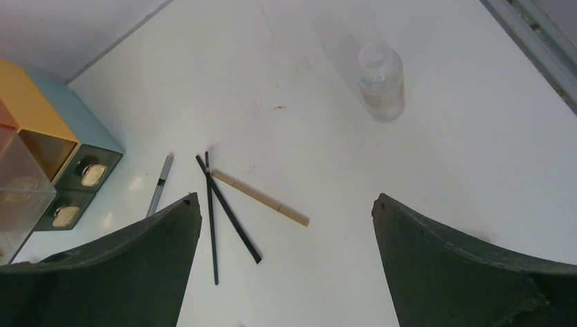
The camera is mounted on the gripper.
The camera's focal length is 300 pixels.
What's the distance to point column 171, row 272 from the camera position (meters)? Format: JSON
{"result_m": 0.110}

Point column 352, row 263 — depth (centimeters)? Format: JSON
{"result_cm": 32.1}

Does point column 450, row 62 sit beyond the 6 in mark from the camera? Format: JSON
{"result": true}

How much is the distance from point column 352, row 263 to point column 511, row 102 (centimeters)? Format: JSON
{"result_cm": 22.9}

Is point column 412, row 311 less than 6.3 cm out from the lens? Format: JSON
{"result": false}

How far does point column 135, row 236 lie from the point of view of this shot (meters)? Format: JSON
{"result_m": 0.091}

